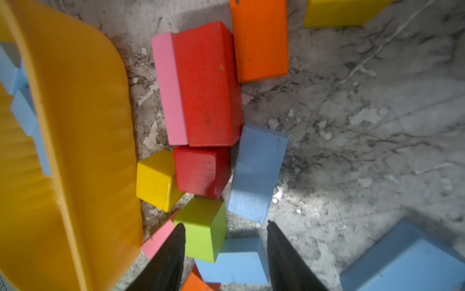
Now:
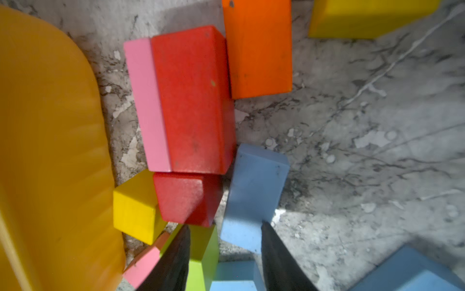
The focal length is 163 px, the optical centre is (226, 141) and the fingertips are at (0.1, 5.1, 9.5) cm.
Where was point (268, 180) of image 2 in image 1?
[269, 153]
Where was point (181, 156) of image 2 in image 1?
[196, 131]
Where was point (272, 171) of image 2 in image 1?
[273, 144]
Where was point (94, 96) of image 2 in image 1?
[124, 84]
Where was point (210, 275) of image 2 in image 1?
[218, 248]
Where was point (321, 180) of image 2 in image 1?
[319, 157]
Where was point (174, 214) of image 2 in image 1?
[189, 185]
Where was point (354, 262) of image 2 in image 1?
[354, 238]
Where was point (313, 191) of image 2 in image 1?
[312, 167]
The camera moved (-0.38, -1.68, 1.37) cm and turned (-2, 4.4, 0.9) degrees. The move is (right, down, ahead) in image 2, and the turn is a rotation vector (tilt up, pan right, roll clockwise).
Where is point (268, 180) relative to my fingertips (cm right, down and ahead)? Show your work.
Same point in image 1: (269, 153)
Lens distortion: small
Without the rotation = (269, 153) rotated by (2, -4.4, -0.9) degrees = (256, 147)
Shift in y = 147 - 180 = -33 px
Pixels from centre = 147 - 141 = 6 px
Depth = (focal length * move down - pixels from centre * move ahead) / shift = (163 * (-1.68) - 6 * 1.37) / (-33) = (-273.84 - 8.22) / (-33) = -282.06 / (-33) = 8.5 cm
Right of the camera = (x - centre x) * depth / focal length = (268 - 226) * 8.5 / 163 = 2.2 cm
Down from the camera = (y - centre y) * depth / focal length = (180 - 141) * 8.5 / 163 = 2.0 cm
From the fingertips = (right, down, depth) - fingertips = (2.2, 2.0, 8.5) - (0.1, 5.1, 9.5) = (2.1, -3.1, -1.0) cm
Between the fingers? no
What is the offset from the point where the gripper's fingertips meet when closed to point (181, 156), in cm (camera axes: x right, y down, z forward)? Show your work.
Same point in image 1: (196, 131)
Lens distortion: small
Without the rotation = (196, 131) rotated by (2, -4.4, -0.9) degrees = (183, 126)
Shift in y = 126 - 156 = -30 px
Pixels from centre = 126 - 141 = -15 px
Depth = (focal length * move down - pixels from centre * move ahead) / shift = (163 * (-1.68) - (-15) * 1.37) / (-30) = (-273.84 - (-20.55)) / (-30) = -253.29 / (-30) = 8.4 cm
Right of the camera = (x - centre x) * depth / focal length = (181 - 226) * 8.4 / 163 = -2.3 cm
Down from the camera = (y - centre y) * depth / focal length = (156 - 141) * 8.4 / 163 = 0.8 cm
From the fingertips = (right, down, depth) - fingertips = (-2.3, 0.8, 8.4) - (0.1, 5.1, 9.5) = (-2.4, -4.3, -1.1) cm
Between the fingers? no
